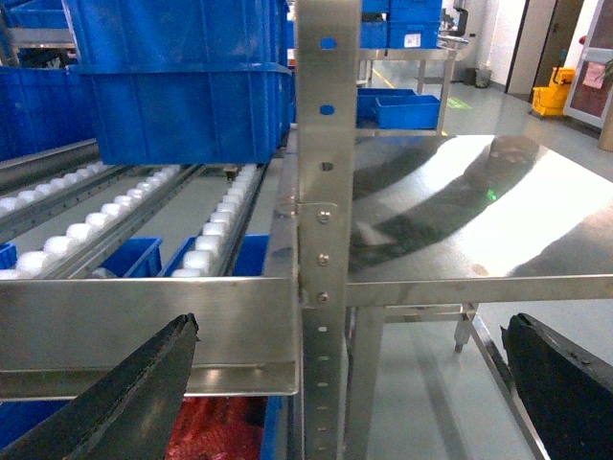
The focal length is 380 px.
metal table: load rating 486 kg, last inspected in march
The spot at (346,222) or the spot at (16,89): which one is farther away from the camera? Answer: the spot at (16,89)
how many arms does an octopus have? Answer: an octopus has eight arms.
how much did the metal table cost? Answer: can't tell from the photo
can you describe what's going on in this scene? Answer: the gripper's two dark fingers are in front of a metal frame with a shiny tabletop on the right and rows of white rollers on the left. blue bins sit on and around the frame, and there's something red down at the bottom. further back there's more blue and something yellow-orange on the right.
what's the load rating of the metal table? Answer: 486 kg
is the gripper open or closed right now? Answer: it's open
